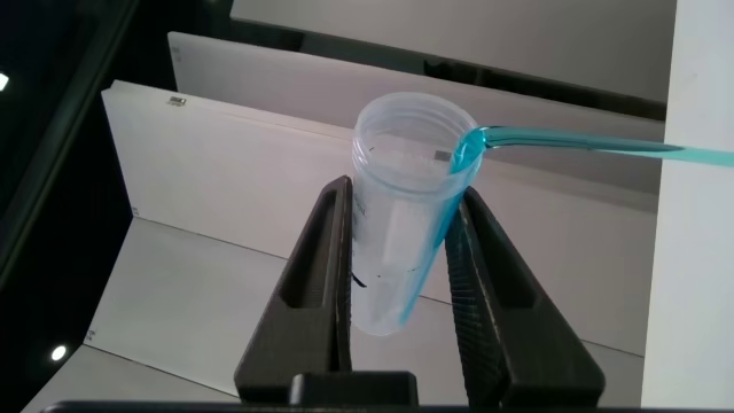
closer to camera (the spot at pixel <195, 286> vs the spot at pixel <710, 118>): The spot at pixel <710, 118>.
straight-line distance the spot at pixel <264, 65> to the spot at pixel <679, 129>: 1030 mm.
distance camera to the spot at pixel <586, 51>: 1319 mm.
proximity winner the spot at pixel <664, 20> vs the spot at pixel <264, 65>: The spot at pixel <264, 65>.
the spot at pixel <679, 129> or the spot at pixel <546, 329> in front: The spot at pixel <546, 329>.
